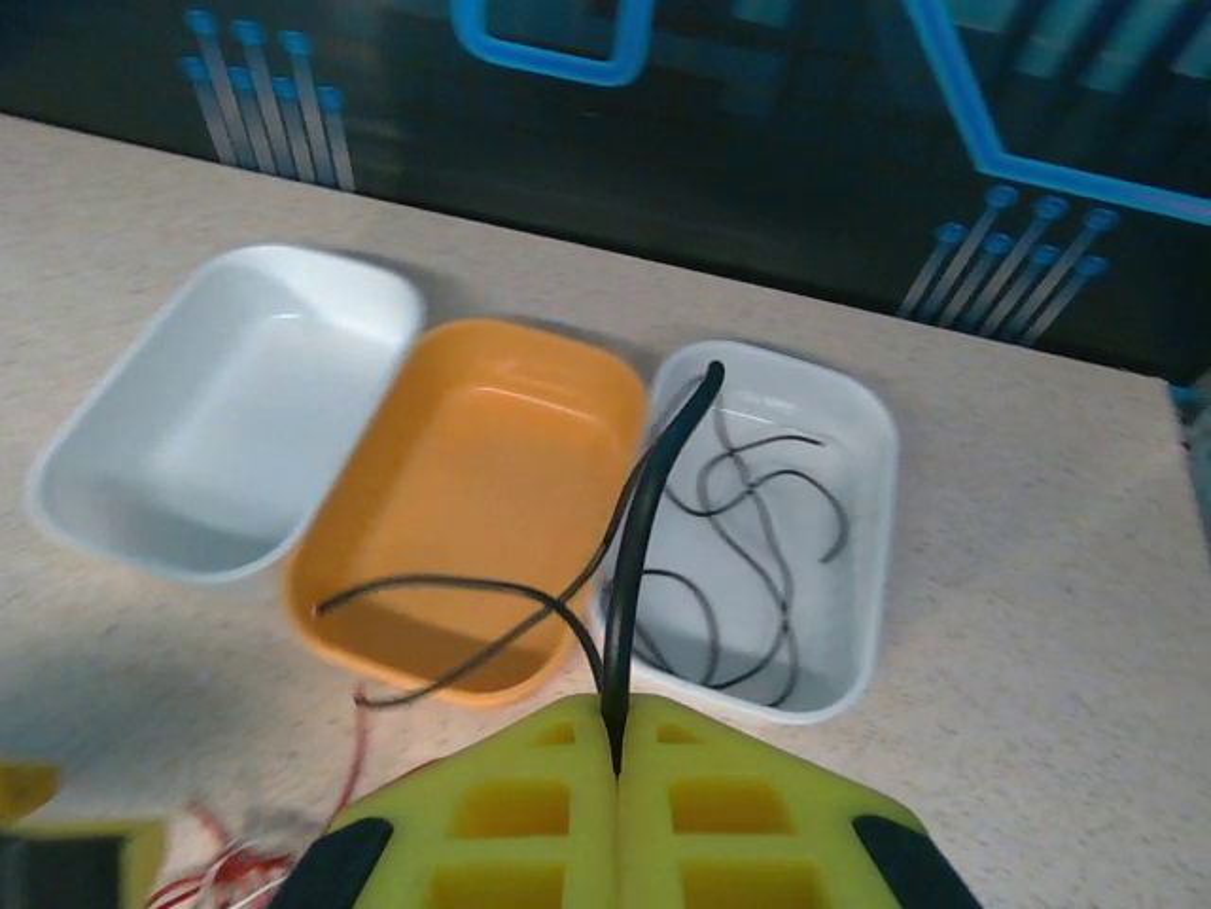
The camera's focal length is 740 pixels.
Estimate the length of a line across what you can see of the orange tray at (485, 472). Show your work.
Real size: about 15.7 cm
Edges: (359, 441), (578, 569)
Size in pixels = sqrt((578 - 359)^2 + (569 - 441)^2) = 254 px
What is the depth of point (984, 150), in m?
0.51
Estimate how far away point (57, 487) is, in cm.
42.1
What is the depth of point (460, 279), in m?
0.61
